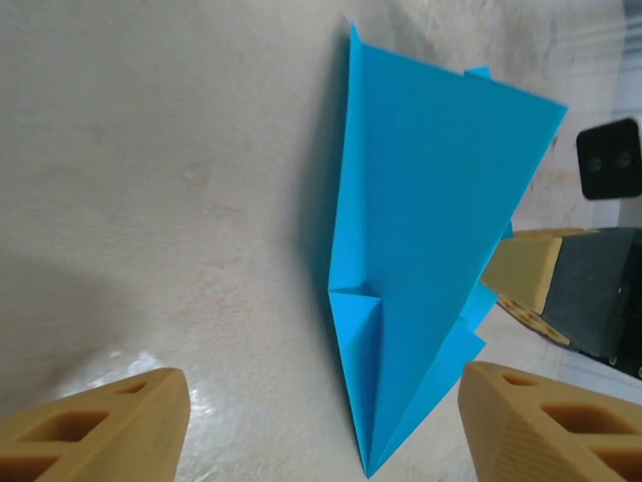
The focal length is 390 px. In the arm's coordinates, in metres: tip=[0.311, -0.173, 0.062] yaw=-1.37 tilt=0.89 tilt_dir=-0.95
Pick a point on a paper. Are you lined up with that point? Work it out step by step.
Paper: pixel (444, 148)
Where the gripper would land if lowered vertically: (211, 333)
Gap right in the picture: about 0.073 m
Gap up in the picture: about 0.061 m
Picture right, in the arm's axes = (cos(yaw), sin(yaw)) = (cos(-1.37), sin(-1.37)) = (0.199, -0.980)
Picture up, in the arm's axes = (-sin(yaw), cos(yaw)) = (0.980, 0.199)
Move = gap right * picture right + gap up * picture up = 0.073 * (0.199, -0.980) + 0.061 * (0.980, 0.199) = (0.074, -0.059) m
New position = tip + move = (0.311, -0.173) + (0.074, -0.059) = (0.385, -0.232) m
Distance to move = sqrt(0.074^2 + (-0.059)^2) = 0.095 m
Lined up (within 0.02 m)? 0.095 >= 0.02, so no
